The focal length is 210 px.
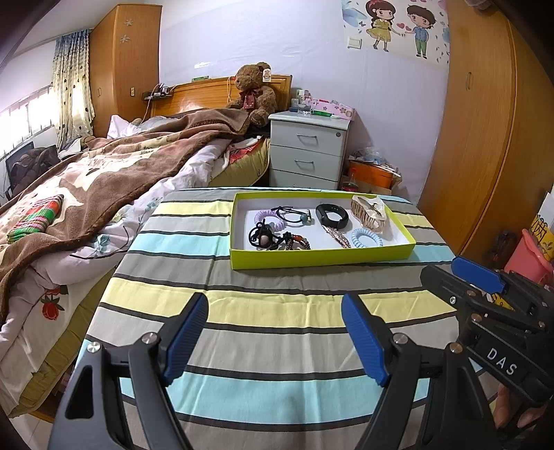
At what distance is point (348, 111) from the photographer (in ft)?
3.486

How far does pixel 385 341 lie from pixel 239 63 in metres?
1.854

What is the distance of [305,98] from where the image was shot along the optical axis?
115.5 cm

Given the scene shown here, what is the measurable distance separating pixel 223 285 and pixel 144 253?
147 mm

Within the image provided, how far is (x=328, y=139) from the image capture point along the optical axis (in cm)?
94.0

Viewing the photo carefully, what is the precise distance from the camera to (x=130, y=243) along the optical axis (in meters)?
0.453

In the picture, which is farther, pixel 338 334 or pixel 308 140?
pixel 308 140

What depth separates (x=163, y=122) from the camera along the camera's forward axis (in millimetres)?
1369

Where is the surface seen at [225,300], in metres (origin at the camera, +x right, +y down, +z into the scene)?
(-0.056, 0.073, 0.235)

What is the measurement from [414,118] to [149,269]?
158.3cm

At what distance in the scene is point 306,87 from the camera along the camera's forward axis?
1190 millimetres

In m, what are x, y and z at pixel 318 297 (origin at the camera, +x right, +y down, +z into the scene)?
(0.053, 0.071, 0.244)

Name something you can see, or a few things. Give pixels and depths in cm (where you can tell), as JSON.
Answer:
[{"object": "lime-green tray", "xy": [322, 258], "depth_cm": 27.1}, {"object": "light blue coil tie", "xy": [366, 237]}, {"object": "grey nightstand", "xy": [308, 149], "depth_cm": 100.9}, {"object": "black band", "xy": [331, 215]}, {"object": "purple coil tie", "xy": [267, 218]}, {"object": "brown blanket", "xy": [104, 180], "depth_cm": 56.8}]

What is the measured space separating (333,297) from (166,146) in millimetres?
1019

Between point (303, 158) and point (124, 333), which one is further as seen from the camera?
point (303, 158)

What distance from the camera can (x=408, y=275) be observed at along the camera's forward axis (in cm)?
27.2

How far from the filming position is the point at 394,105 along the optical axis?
3.399ft

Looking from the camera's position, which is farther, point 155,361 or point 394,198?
point 394,198
